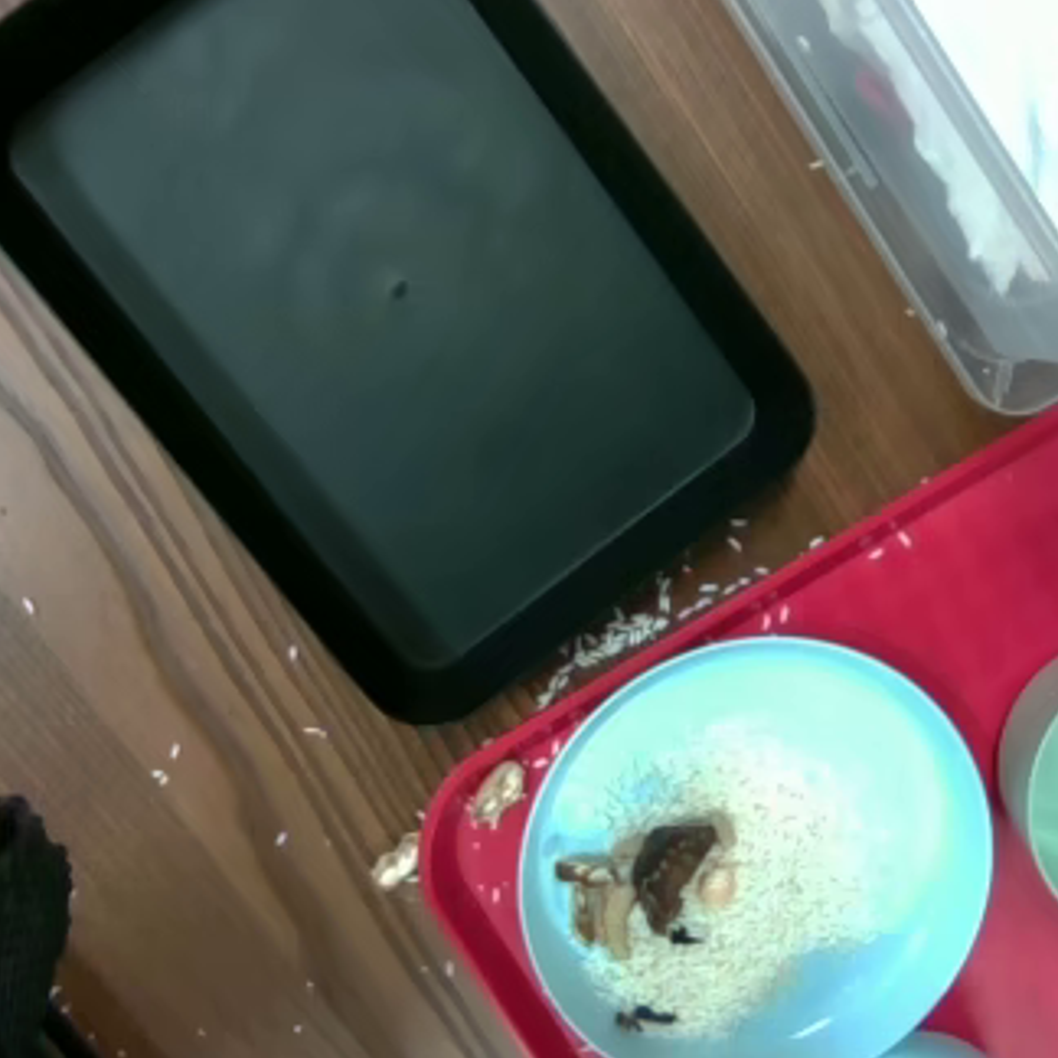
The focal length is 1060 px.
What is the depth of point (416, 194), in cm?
39.4
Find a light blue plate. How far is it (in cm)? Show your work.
Location: (817, 693)
Edge pixels: (524, 850), (991, 850)
Apparent span = 991 - 524 = 467 px
Physical span ≈ 18.6 cm
Distance from the camera = focal length × physical span / apparent span = 1060 × 18.6 / 467 = 42.2 cm
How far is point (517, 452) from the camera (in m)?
0.406
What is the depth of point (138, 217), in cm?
38.6
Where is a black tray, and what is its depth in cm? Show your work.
Location: (295, 164)
Edge pixels: (155, 430), (593, 89)
Apparent span = √((593 - 155)² + (430 - 89)²) = 555 px
Physical span ≈ 20.7 cm
Distance from the camera = focal length × physical span / apparent span = 1060 × 20.7 / 555 = 39.5 cm
